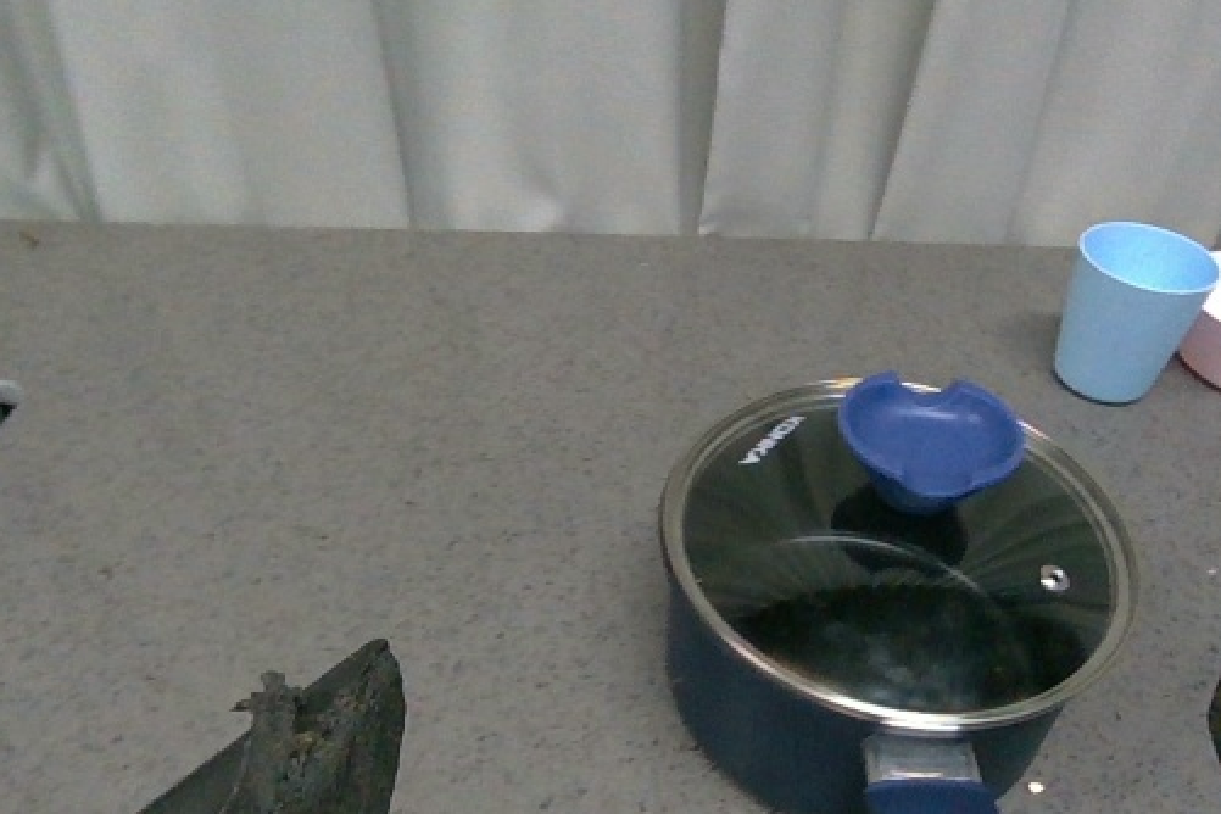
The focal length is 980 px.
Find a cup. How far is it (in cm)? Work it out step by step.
Location: (1132, 339)
Endpoints: (1114, 402), (1156, 226)
Size in pixels = sqrt((1156 - 1114)^2 + (402 - 226)^2) = 181 px
Physical size: about 10.4 cm
Depth = focal length * physical size / size in pixels = 980 * 10.4 / 181 = 56.3 cm
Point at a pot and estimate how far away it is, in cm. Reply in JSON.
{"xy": [805, 695], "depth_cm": 29.6}
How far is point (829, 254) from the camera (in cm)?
67.8
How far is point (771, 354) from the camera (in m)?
0.583
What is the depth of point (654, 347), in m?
0.581
